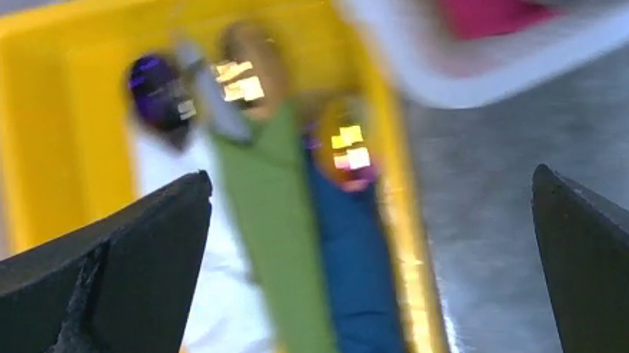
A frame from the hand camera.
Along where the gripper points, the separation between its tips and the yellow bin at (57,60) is 7.9 inches.
